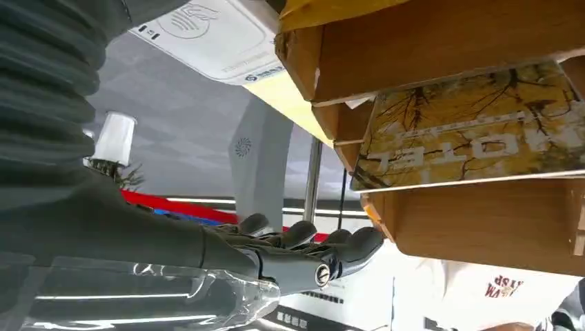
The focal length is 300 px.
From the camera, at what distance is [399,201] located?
0.229 m

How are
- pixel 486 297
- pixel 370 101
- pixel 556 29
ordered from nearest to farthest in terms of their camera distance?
pixel 556 29, pixel 370 101, pixel 486 297

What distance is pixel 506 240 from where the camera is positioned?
0.185m

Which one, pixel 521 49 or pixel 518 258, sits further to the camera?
pixel 518 258

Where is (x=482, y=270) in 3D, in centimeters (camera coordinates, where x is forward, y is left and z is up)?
(75.6, -48.5, -26.4)

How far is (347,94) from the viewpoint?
5.13 inches

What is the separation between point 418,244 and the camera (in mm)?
214

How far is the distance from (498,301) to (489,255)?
0.779m

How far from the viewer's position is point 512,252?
0.181m

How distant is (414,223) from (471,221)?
0.037 m

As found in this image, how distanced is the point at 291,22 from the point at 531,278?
0.964m

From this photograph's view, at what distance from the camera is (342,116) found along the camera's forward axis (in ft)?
0.523

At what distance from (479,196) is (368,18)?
0.470ft

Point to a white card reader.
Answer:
(207, 31)

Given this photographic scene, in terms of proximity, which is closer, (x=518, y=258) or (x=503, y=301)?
(x=518, y=258)

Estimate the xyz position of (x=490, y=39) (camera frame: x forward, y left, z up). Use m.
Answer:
(0.101, -0.068, 0.044)

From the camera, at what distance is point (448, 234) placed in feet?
0.674

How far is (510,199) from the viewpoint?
0.625 feet
